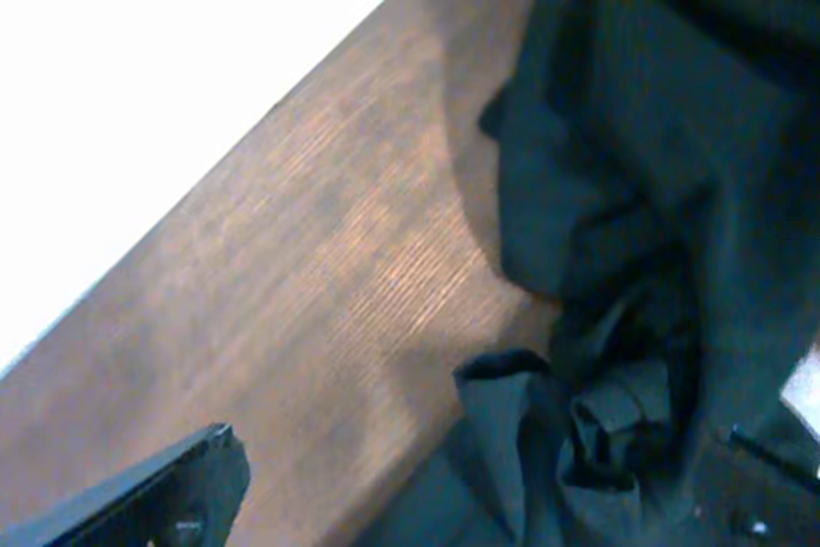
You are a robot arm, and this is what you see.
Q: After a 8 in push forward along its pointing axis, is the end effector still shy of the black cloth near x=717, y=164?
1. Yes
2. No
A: 2.
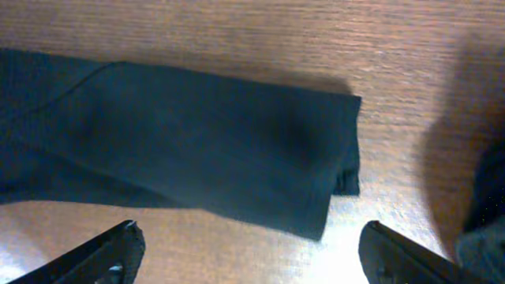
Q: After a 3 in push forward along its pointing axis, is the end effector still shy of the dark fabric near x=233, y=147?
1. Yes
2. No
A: 2.
